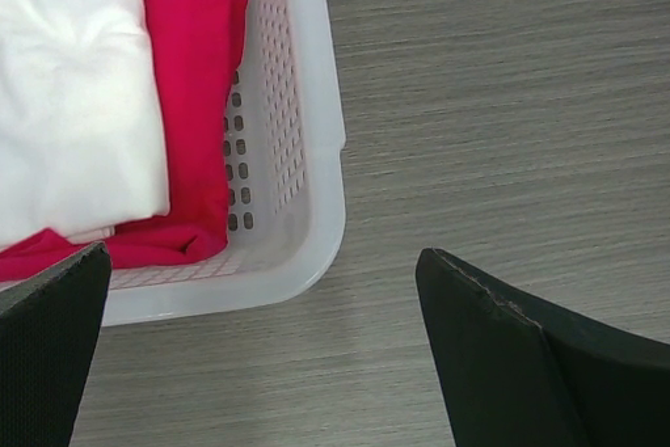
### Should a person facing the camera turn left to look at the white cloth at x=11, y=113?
no

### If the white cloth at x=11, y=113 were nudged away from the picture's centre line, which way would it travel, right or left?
left

